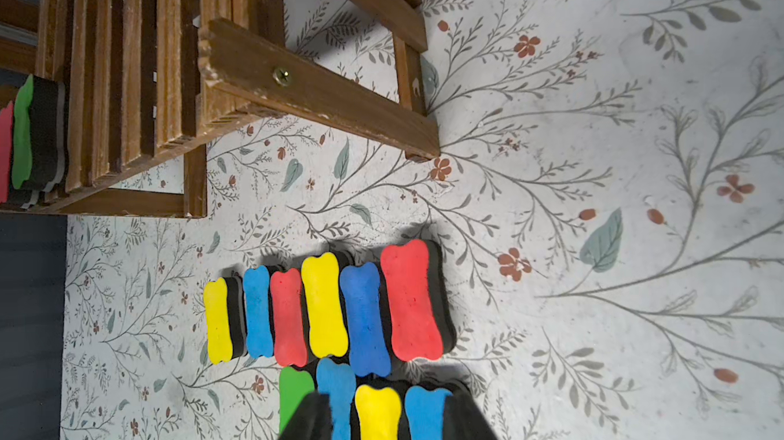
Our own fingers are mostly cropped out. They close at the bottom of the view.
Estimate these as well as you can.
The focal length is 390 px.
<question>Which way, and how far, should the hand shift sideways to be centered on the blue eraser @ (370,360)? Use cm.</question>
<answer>1.5 centimeters left, more or less.</answer>
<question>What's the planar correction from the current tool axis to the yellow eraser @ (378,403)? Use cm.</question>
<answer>Move the gripper 0.9 centimeters left and 14.6 centimeters down.</answer>
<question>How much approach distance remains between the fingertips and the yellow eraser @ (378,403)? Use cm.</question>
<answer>Estimated 11.0 centimeters.</answer>
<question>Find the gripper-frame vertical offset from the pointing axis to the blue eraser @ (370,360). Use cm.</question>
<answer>The up/down move of the end effector in its own frame that lines it up with the blue eraser @ (370,360) is 12.8 centimeters down.</answer>
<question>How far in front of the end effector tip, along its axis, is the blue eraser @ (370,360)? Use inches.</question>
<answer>Estimated 5.0 inches.</answer>
